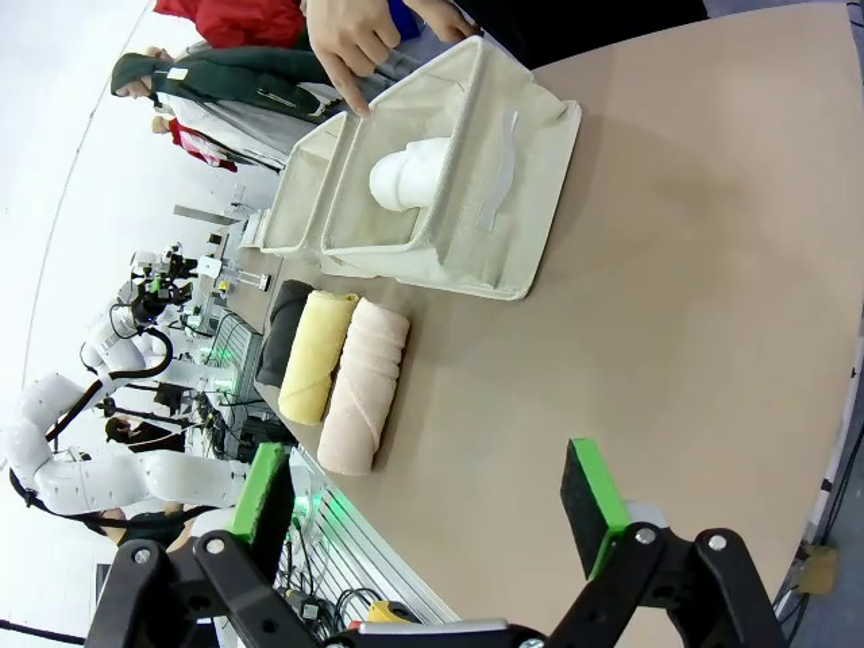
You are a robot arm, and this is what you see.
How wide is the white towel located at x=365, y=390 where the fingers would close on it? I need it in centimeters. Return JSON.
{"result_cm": 7.2}
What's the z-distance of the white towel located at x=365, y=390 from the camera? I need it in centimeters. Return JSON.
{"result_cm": 58.0}
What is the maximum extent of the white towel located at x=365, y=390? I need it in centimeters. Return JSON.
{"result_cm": 20.8}
